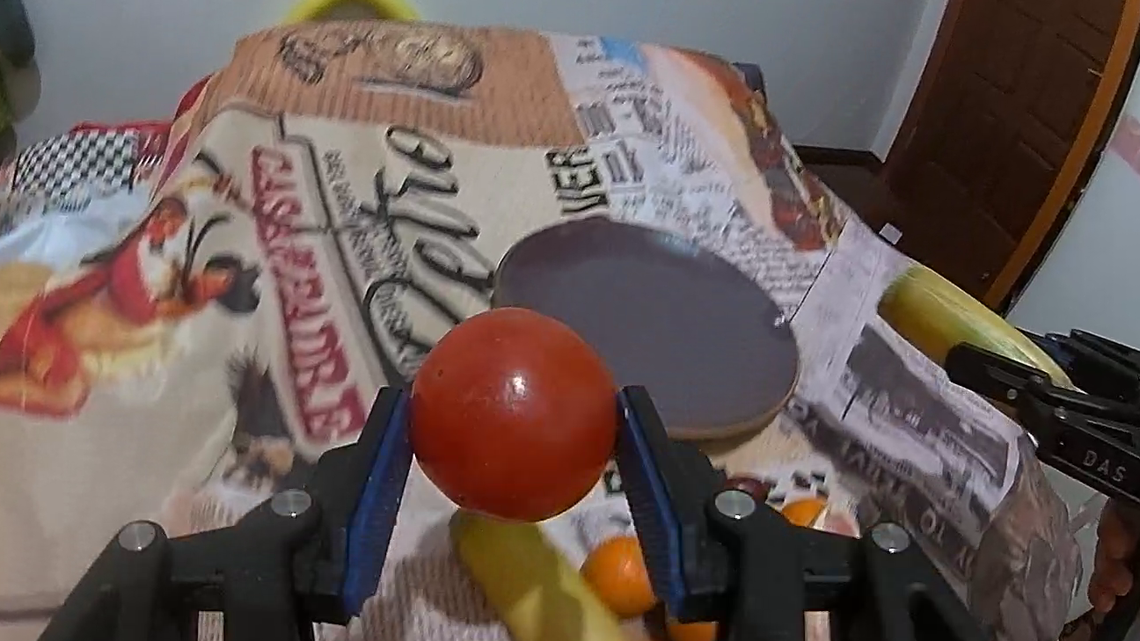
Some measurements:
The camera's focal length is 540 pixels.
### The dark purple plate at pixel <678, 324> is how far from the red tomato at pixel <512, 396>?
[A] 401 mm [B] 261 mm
[B] 261 mm

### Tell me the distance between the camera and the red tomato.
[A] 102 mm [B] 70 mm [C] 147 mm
[A] 102 mm

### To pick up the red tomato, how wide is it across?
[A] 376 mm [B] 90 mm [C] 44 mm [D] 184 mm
[C] 44 mm

